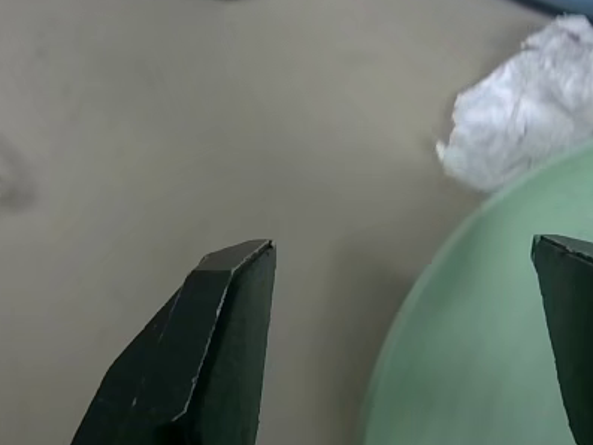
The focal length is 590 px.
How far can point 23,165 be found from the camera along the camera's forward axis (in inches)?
6.40

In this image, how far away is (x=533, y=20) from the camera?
0.17 m

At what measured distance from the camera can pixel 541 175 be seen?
13.9cm

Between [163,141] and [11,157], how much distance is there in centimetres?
4.2

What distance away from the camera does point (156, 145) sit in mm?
161

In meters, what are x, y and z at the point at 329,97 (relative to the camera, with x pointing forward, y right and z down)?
(0.165, 0.009, -0.035)

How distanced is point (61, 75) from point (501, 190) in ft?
0.42

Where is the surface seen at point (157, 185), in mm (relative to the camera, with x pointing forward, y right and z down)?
(155, -36, -10)

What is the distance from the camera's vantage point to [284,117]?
16.3 cm

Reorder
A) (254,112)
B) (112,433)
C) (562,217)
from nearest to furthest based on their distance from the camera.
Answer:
(112,433)
(562,217)
(254,112)

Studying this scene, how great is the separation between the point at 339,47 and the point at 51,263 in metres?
0.10

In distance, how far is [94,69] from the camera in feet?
0.57

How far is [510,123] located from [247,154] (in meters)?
0.07

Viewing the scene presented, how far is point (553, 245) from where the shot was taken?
0.10 meters

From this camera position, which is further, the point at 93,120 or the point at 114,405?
the point at 93,120

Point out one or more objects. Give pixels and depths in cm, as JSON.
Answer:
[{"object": "crumpled tissue", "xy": [565, 94], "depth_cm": 15.4}]

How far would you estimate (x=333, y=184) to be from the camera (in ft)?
0.50

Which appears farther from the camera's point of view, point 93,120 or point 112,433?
point 93,120
